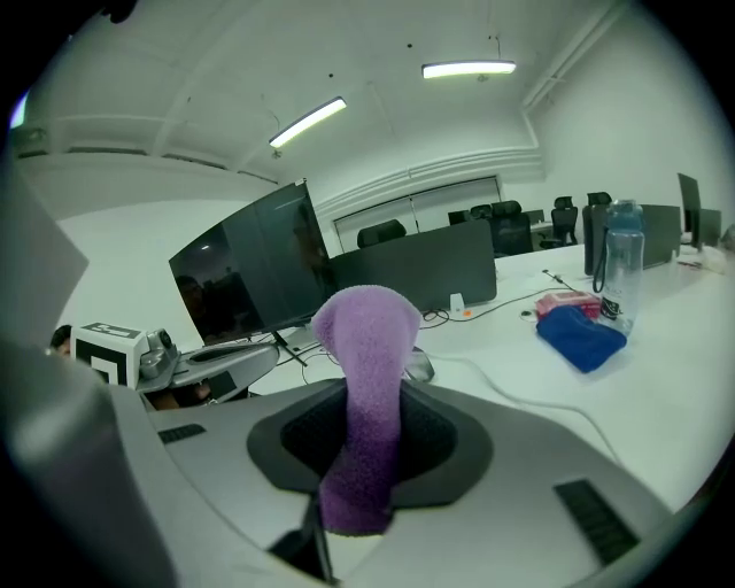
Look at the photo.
Would point (263, 151) be more than 5 feet from the camera in this shot? Answer yes or no.
Yes.
Depth of point (345, 217) from the viewer? Use feet.
The camera is 12.1 feet from point (345, 217).
How far is point (503, 196) beyond the purple cloth @ (370, 368) as seen from the camera? Use feet.
That's about 7.8 feet.
